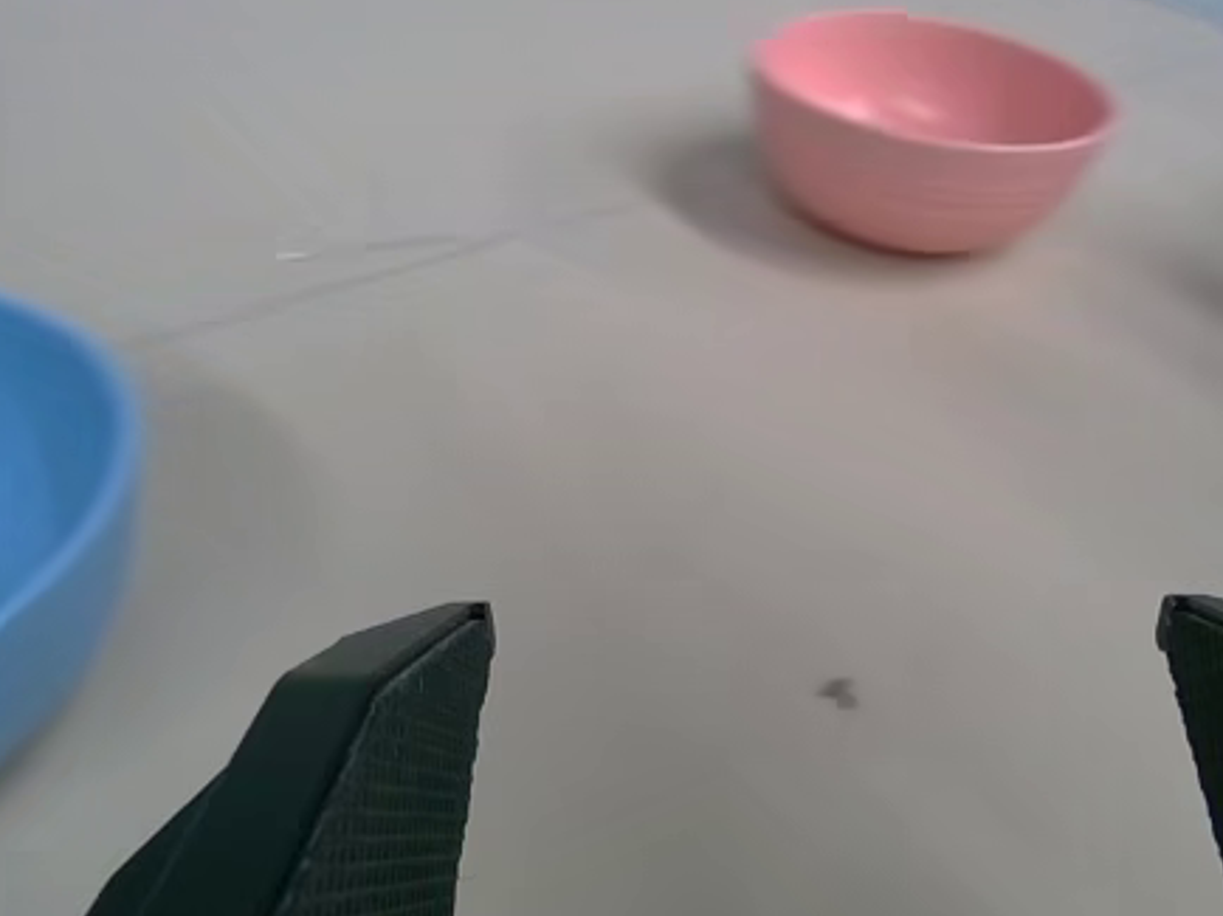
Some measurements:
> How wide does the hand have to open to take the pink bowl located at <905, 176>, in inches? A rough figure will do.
4in.
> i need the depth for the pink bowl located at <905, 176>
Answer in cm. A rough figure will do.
37cm.
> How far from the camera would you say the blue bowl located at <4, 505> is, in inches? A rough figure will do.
9in.
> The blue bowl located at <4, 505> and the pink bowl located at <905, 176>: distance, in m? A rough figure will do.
0.28m.
